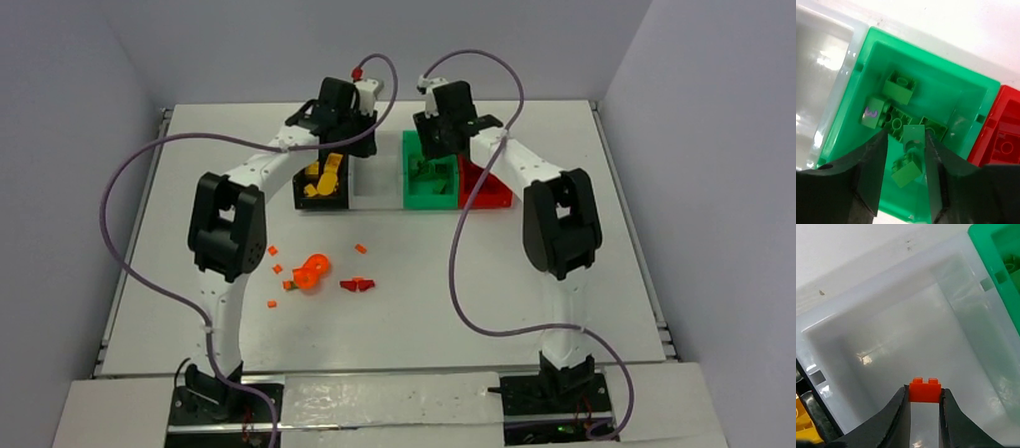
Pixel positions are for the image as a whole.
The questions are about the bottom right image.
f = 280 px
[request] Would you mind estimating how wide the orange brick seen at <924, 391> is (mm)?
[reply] 10 mm
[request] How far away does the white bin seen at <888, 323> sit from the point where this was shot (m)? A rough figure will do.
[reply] 0.23 m
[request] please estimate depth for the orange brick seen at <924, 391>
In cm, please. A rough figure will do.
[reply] 14 cm
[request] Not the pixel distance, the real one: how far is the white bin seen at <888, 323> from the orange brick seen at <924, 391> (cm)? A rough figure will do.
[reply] 11 cm
